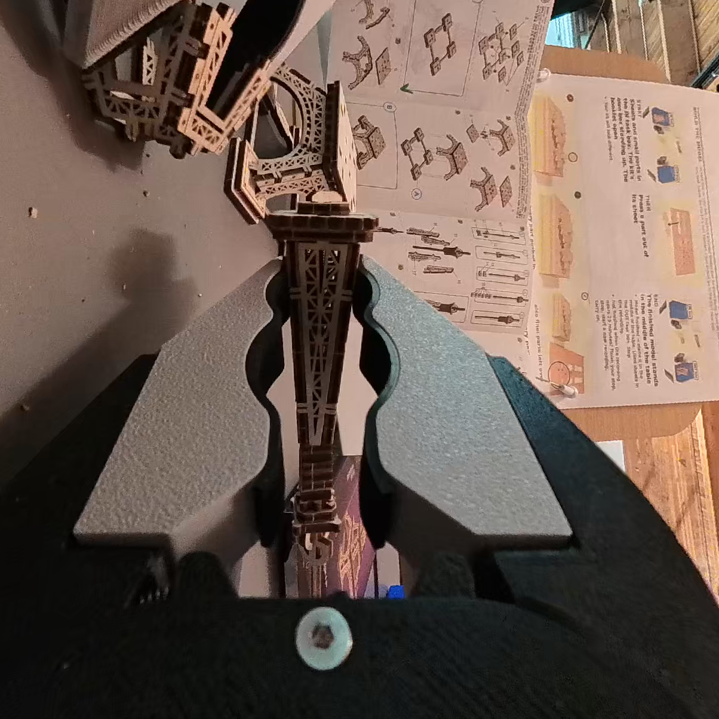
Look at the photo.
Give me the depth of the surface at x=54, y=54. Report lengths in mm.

90 millimeters

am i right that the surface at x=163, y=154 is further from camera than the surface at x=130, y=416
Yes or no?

yes

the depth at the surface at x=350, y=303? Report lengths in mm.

126 millimeters

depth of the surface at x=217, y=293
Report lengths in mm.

163 millimeters

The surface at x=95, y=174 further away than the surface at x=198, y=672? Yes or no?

yes

